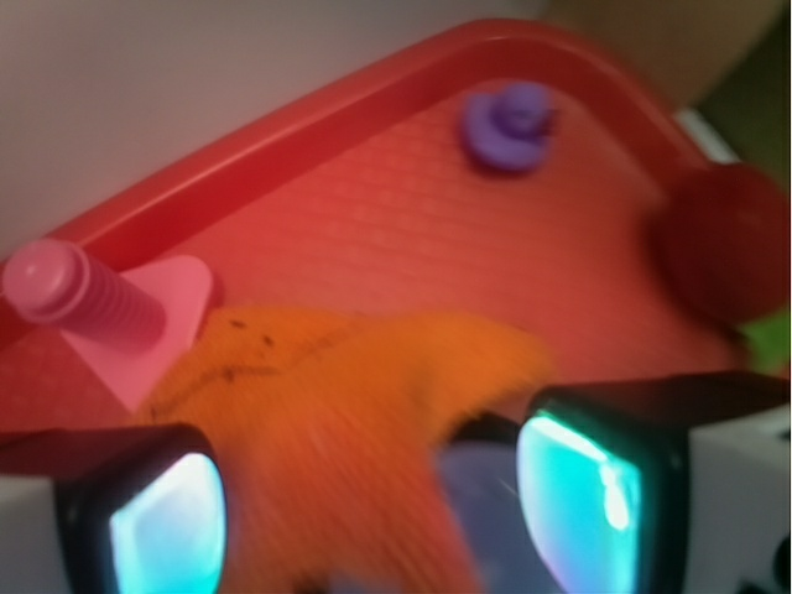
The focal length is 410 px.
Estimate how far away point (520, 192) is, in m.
0.156
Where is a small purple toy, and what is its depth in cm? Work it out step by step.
Pixel: (504, 124)
Endpoints: (463, 119), (549, 131)
Apparent size = √((549 − 463)² + (131 − 119)²) = 87 px
True size ≈ 3.1 cm
Depth = focal length × true size / apparent size = 410 × 3.1 / 87 = 14.6 cm
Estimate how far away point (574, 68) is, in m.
0.167
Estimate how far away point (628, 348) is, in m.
0.143
